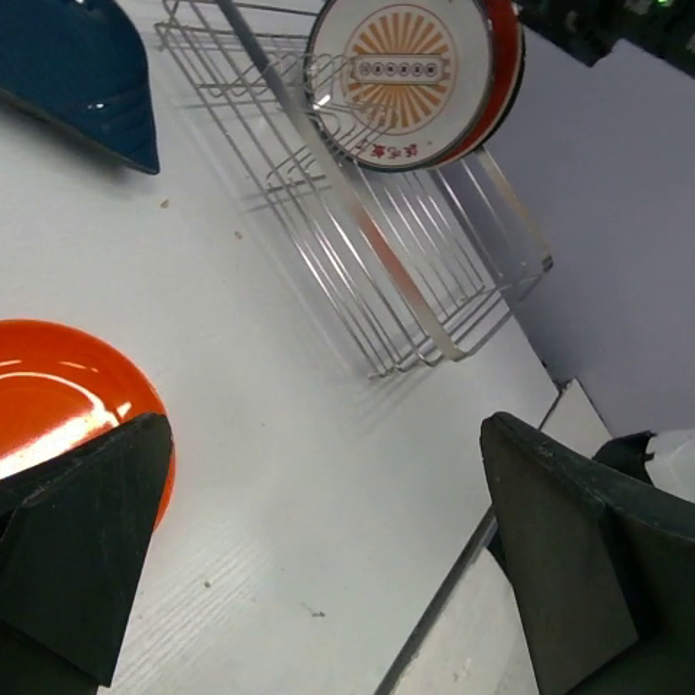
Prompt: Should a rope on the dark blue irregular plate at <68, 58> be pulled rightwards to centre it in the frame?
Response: yes

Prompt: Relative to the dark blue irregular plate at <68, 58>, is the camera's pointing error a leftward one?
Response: no

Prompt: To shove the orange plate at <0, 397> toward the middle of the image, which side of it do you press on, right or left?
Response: left

